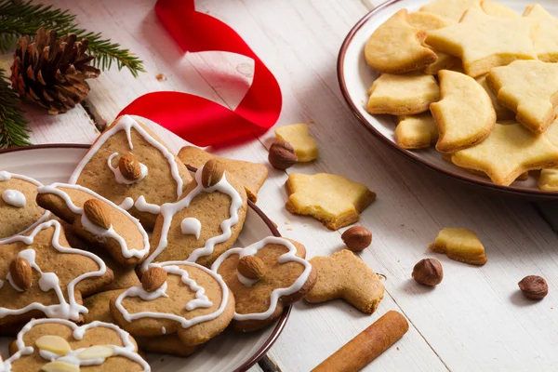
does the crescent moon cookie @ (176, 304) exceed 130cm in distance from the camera No
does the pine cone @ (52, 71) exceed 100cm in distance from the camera No
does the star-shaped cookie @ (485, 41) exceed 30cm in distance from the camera Yes
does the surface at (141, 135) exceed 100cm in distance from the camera No
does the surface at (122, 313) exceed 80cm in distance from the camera No
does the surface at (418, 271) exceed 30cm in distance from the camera Yes
